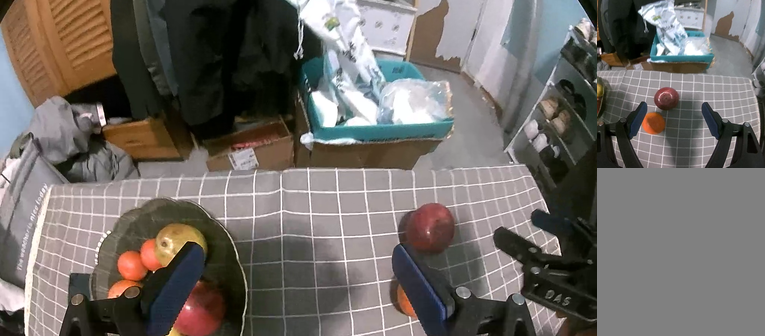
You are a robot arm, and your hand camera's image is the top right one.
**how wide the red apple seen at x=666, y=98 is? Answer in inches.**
About 2.8 in.

